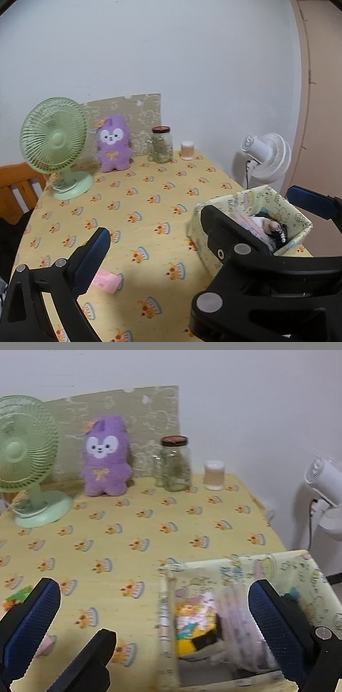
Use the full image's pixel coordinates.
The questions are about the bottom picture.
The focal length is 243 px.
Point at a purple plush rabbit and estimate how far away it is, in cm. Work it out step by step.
Location: (104, 461)
Edge pixels: (83, 457), (128, 455)
Size in pixels = √((128 − 83)² + (457 − 455)²) = 45 px
Actual size ≈ 12.6 cm
Depth = focal length × actual size / size in pixels = 243 × 12.6 / 45 = 68.0 cm
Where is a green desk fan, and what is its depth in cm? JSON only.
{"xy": [15, 449], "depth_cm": 42.1}
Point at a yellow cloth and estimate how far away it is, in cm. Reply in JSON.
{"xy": [117, 559], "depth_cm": 44.5}
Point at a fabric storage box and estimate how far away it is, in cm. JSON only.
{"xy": [328, 598], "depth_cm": 20.9}
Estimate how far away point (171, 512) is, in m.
0.575
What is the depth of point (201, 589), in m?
0.292
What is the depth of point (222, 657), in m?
0.224
